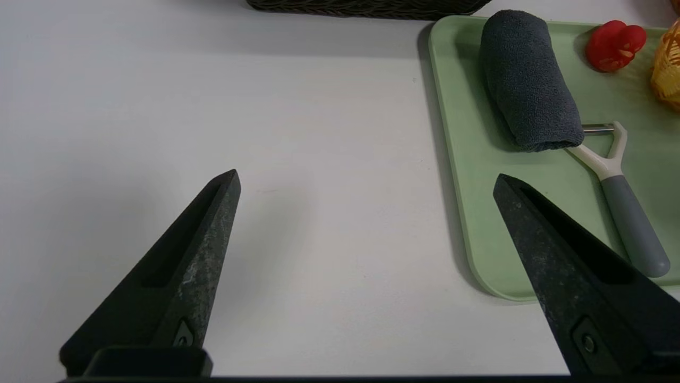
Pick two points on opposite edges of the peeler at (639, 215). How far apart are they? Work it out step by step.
Real span ≈ 13.8 cm
Edges: (588, 124), (669, 268)
Span in pixels = √((669 - 588)² + (268 - 124)²) = 165 px
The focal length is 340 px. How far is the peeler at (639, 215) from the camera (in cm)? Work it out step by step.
Depth = focal length · real span / span in pixels = 340 · 13.8 / 165 = 28.4 cm
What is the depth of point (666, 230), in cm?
29.9
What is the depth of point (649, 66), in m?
0.365
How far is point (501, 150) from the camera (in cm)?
30.4
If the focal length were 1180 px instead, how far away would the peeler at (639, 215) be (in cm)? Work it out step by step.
Depth = focal length · real span / span in pixels = 1180 · 13.8 / 165 = 98.7 cm
